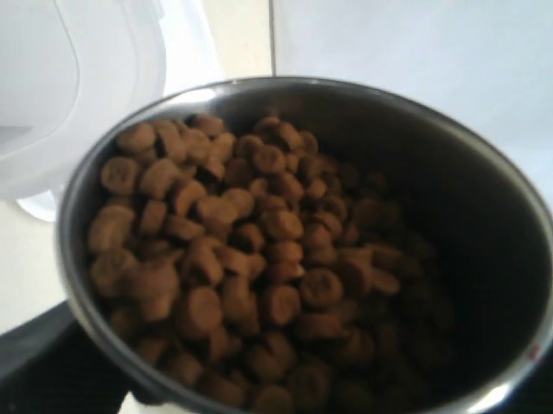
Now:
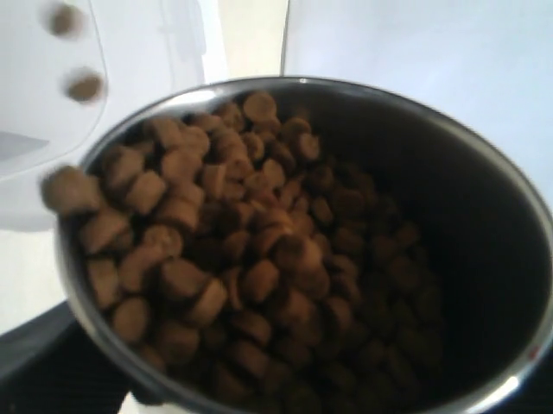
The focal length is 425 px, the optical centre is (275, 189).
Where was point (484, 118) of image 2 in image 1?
[479, 57]
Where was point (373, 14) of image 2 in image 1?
out of view
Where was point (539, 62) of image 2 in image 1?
out of view
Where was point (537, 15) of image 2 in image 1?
out of view
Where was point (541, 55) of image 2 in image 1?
out of view
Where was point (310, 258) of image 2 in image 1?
moved
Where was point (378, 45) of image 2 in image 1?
out of view
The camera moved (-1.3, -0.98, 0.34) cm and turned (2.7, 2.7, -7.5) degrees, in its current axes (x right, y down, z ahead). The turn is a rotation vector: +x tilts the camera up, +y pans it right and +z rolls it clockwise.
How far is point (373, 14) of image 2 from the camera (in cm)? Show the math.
Same point in image 1: out of view, so can't triangulate
Depth by eye ≈ 40.7 cm
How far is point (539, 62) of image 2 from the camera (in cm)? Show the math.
Same point in image 1: out of view, so can't triangulate
Depth by eye ≈ 33.4 cm
